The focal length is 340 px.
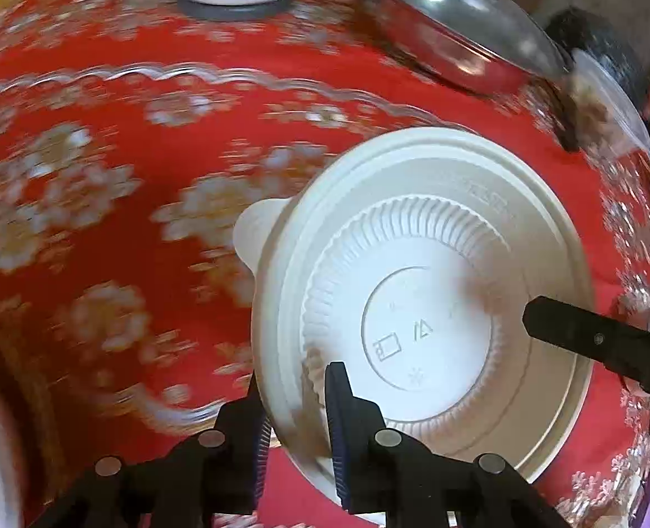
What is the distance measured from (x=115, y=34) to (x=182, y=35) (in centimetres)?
8.0

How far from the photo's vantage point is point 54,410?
0.15 metres

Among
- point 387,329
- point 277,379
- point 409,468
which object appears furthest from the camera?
point 387,329

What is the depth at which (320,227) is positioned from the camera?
109 millimetres

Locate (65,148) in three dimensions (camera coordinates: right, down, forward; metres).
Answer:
(-0.200, -0.095, 0.201)

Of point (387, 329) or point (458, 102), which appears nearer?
point (387, 329)

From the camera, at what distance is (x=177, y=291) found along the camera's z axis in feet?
0.63

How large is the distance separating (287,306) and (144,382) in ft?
0.42

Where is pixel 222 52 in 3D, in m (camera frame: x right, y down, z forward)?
(-0.090, -0.197, 0.263)

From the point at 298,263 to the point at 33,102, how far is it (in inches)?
12.66

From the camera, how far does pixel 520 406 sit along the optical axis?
0.13 m

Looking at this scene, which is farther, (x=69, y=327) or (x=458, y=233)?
(x=69, y=327)

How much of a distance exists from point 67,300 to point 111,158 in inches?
4.25

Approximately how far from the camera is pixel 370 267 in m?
0.14

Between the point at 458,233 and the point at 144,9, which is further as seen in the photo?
the point at 144,9

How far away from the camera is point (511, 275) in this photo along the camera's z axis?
5.68 inches

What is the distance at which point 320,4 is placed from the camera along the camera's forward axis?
325 millimetres

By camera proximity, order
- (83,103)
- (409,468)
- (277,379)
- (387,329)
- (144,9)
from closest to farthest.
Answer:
(409,468), (277,379), (387,329), (83,103), (144,9)

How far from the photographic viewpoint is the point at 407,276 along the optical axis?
143 mm

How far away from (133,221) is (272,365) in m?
0.16

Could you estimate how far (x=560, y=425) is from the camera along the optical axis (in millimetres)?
113

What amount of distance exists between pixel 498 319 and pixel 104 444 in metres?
0.23

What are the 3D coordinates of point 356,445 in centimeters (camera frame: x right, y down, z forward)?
(0.9, 4.5, 7.7)
